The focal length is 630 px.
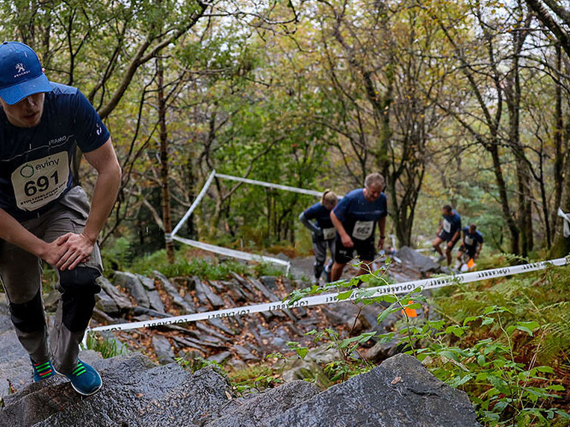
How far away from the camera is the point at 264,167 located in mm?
17155

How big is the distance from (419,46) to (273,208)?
21.1 ft

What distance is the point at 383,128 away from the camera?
15863 mm

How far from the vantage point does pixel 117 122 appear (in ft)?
44.6

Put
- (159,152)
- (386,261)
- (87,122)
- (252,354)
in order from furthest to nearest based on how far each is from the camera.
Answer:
(159,152) > (252,354) > (386,261) > (87,122)

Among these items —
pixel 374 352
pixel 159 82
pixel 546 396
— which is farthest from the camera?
pixel 159 82

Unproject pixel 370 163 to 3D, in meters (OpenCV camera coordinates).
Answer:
(2.61, -1.56, 19.98)

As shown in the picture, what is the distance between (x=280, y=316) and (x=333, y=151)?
599 inches

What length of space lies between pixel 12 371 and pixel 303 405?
297cm

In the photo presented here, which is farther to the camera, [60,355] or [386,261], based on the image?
[386,261]

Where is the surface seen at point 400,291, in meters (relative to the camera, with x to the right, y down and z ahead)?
(0.68, 0.47, 3.86)

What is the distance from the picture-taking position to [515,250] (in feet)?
50.1

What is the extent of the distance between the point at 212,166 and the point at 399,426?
15.5 meters

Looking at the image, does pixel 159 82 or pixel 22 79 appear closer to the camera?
pixel 22 79

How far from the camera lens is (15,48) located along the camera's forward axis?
3.01 meters

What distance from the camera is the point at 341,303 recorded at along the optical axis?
857 cm

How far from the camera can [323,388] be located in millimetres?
3661

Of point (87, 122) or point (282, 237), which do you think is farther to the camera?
point (282, 237)

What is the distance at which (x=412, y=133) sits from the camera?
51.7 ft

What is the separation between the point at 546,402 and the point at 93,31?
7.00 meters

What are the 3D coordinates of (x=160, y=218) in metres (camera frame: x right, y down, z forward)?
(-3.72, 0.14, 18.52)

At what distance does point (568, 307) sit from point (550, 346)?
2.23ft

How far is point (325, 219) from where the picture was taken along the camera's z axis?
971cm
